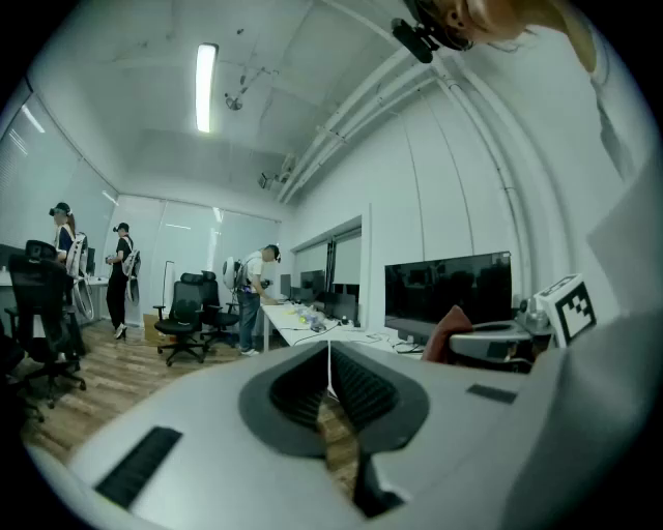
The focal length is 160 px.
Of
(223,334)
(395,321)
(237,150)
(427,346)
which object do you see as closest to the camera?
(427,346)

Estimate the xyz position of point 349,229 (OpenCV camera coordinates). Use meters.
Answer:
(0.239, -0.435, 1.838)

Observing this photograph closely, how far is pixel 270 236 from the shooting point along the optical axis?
305.8 cm

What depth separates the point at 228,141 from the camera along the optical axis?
225.9cm

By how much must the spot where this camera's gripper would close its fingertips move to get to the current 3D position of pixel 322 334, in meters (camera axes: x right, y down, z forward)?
(-0.054, 0.401, 0.861)

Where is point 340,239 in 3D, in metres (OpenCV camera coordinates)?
(0.140, -0.343, 2.044)

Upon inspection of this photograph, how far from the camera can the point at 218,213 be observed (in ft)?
8.245

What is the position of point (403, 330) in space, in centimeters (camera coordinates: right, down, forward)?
(39.1, 34.7, 75.1)

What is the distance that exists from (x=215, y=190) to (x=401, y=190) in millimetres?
3193

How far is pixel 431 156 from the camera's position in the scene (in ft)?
2.903

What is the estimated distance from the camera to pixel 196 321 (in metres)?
1.519

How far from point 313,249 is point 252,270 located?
1080 mm

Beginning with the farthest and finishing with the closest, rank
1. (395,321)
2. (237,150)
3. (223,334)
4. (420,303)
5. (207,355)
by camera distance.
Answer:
(237,150) → (223,334) → (207,355) → (395,321) → (420,303)

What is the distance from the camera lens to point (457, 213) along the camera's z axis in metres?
0.748

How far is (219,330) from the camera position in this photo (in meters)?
2.104

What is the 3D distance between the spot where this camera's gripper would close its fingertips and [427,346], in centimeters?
15.4

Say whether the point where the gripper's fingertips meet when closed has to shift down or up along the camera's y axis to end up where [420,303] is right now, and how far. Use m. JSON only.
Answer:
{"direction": "down", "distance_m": 0.132}

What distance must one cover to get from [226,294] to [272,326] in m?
1.080

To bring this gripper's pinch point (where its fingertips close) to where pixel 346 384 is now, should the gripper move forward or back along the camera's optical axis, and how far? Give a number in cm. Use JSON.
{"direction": "back", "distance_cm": 2.3}

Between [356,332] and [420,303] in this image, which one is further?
[356,332]

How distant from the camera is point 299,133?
7.278ft

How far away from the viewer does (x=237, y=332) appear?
2459mm

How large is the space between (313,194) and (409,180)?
1.899 metres

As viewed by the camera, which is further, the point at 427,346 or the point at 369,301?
the point at 369,301

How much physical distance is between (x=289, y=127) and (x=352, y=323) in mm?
3066

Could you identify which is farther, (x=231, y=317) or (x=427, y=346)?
(x=231, y=317)

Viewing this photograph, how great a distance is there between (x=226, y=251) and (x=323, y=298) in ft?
7.507
